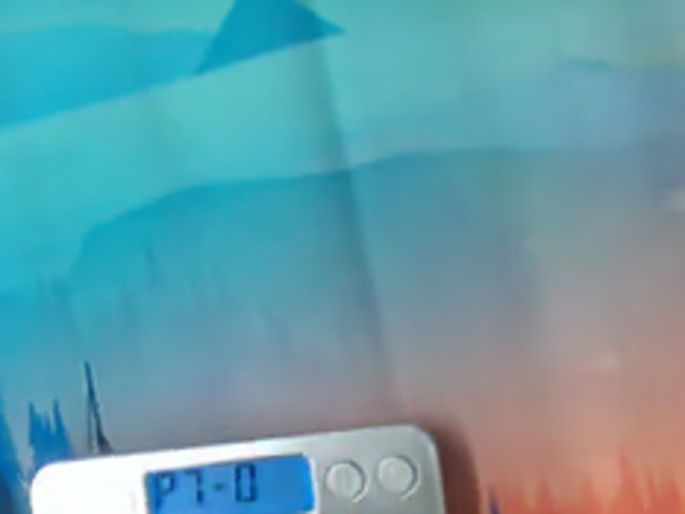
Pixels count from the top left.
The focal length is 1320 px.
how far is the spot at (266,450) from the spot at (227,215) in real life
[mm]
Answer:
60 mm or so.
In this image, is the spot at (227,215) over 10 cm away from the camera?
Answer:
yes
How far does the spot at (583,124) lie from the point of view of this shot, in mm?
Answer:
Roughly 319 mm from the viewpoint.
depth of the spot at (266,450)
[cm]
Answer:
Estimated at 32.6 cm.
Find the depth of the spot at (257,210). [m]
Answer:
It's about 0.335 m away.
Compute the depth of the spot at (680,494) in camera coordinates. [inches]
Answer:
Estimated at 12.4 in.
